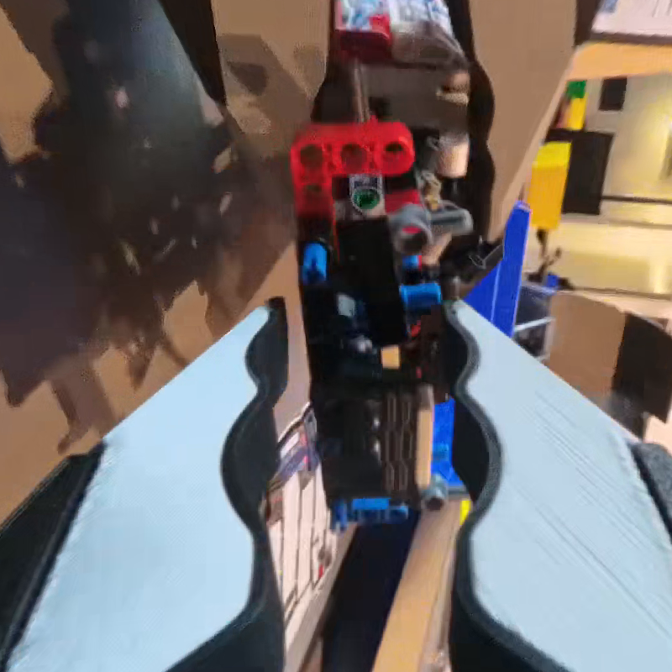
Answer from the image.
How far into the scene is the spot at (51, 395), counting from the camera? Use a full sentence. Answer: The image puts the spot at (51, 395) at a depth of 18.8 centimeters.
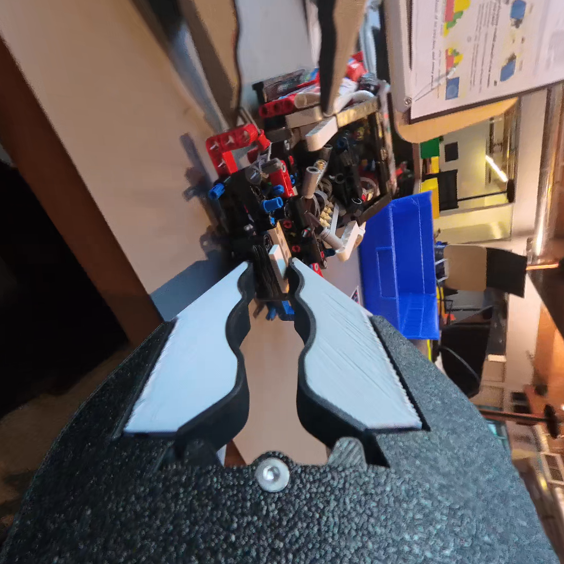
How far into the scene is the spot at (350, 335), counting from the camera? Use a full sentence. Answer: The image puts the spot at (350, 335) at a depth of 8.9 centimeters.
